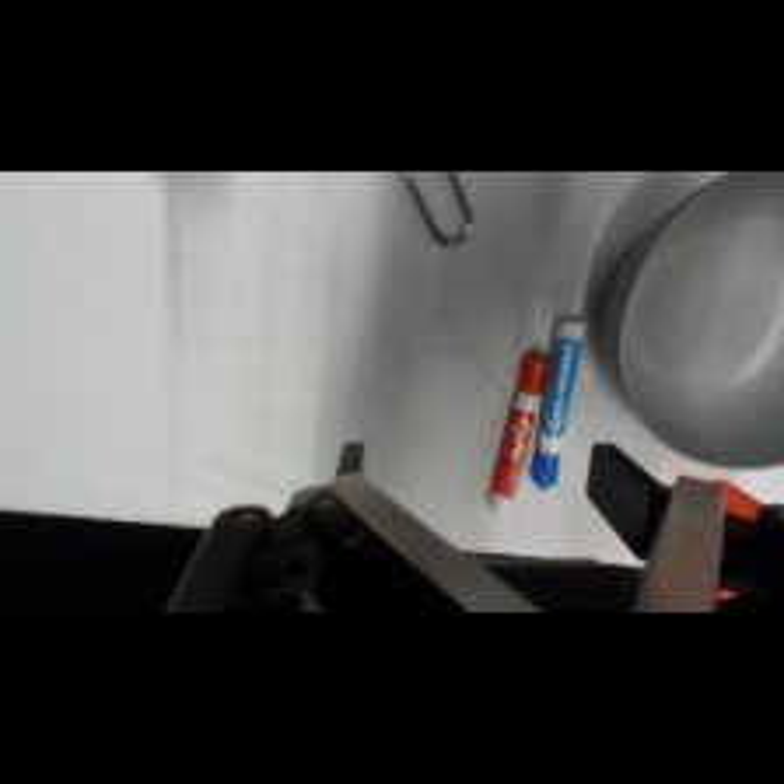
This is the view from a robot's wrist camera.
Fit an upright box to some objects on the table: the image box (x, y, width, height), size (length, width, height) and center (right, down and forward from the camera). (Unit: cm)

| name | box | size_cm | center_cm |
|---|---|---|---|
| blue marker | [532, 322, 52, 168] | [11.8, 2.0, 2.2] | [11.5, 1.0, 29.9] |
| red marker | [486, 350, 64, 164] | [12.3, 2.0, 1.5] | [9.1, 3.1, 30.8] |

